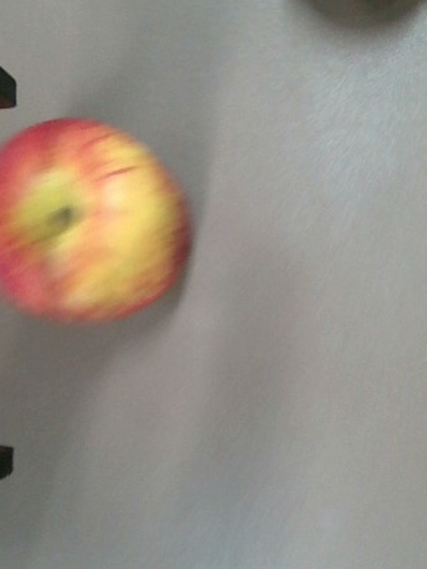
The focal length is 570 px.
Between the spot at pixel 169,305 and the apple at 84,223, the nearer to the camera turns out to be the apple at 84,223.
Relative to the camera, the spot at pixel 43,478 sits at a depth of 25 centimeters.
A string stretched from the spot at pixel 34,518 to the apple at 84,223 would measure 15 centimeters.
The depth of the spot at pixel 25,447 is 25 centimeters.
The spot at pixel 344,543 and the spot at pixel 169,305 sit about 12 centimeters from each other.
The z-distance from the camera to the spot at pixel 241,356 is 23 centimeters.
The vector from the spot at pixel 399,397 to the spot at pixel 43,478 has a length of 16 centimeters.
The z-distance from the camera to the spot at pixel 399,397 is 22 centimeters.
